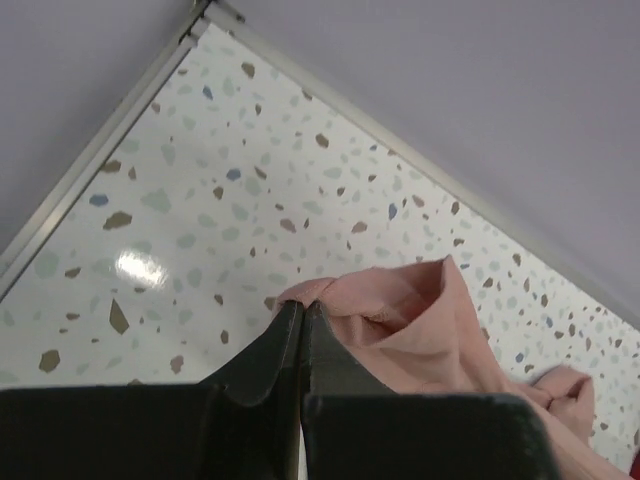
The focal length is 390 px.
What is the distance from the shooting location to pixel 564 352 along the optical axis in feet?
1.893

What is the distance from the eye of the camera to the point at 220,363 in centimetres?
38.6

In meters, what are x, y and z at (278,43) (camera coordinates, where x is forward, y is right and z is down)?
(0.471, -0.058, -0.243)

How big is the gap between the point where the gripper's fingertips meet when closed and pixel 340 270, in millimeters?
306

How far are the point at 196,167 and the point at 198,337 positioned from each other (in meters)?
0.174

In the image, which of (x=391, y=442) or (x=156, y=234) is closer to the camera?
(x=391, y=442)

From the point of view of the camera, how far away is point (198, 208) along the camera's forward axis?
401 millimetres

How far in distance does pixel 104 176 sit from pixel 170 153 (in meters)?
0.066

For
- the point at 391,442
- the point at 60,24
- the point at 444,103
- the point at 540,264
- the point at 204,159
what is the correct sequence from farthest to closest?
the point at 540,264 > the point at 444,103 > the point at 204,159 > the point at 60,24 > the point at 391,442

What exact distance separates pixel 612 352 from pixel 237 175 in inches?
25.19

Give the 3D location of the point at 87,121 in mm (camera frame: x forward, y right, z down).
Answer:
(360, -223, -114)

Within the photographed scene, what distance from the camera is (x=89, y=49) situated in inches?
12.17

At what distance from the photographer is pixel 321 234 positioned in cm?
45.0

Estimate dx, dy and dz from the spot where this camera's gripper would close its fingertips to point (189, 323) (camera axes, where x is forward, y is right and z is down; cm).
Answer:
(23.2, -12.6, 5.4)

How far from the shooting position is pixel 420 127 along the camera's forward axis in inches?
19.43

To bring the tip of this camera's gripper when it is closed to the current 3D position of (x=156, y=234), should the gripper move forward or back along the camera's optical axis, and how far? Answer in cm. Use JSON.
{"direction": "forward", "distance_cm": 23.3}

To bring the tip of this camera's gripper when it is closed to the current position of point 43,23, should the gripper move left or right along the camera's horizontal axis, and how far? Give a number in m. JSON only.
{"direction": "left", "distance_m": 0.173}

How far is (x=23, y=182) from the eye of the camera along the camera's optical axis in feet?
1.040

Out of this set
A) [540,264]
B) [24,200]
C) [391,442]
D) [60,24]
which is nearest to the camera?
[391,442]

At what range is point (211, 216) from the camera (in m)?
0.405

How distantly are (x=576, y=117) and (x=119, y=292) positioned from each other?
0.477 metres

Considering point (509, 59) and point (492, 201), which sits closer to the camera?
point (509, 59)

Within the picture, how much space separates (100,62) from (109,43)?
0.71 inches

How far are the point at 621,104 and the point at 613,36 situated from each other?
72 mm

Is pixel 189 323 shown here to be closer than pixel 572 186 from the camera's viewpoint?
Yes

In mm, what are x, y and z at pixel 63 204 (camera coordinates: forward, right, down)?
(355, -242, -36)

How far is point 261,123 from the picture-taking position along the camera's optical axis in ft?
1.451
